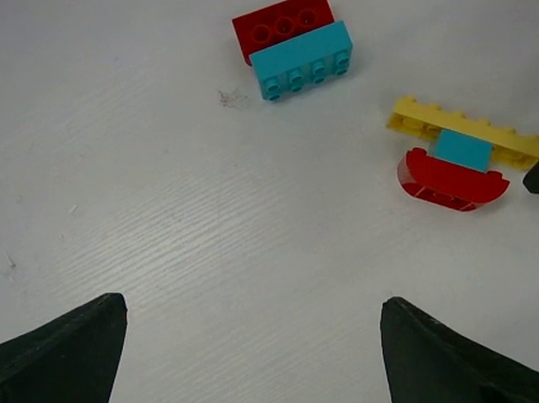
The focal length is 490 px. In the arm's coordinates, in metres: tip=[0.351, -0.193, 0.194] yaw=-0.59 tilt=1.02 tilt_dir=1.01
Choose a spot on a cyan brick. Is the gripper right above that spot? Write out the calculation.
Cyan brick: pixel (301, 62)
Spot straight below the gripper: (274, 312)
Error right in the picture ≈ 0.018 m
Error up in the picture ≈ 0.154 m
Picture right, in the arm's axes = (cos(yaw), sin(yaw)) = (cos(-0.59), sin(-0.59)) = (0.831, -0.556)
Picture up, in the arm's axes = (-sin(yaw), cos(yaw)) = (0.556, 0.831)
Move = error right × picture right + error up × picture up = 0.018 × (0.831, -0.556) + 0.154 × (0.556, 0.831) = (0.101, 0.118) m
Goal = tip + move = (0.351, -0.193) + (0.101, 0.118) = (0.452, -0.075) m
Distance to move = √(0.101² + 0.118²) = 0.155 m
Lined up (within 0.02 m)? 0.155 ≥ 0.02, so no
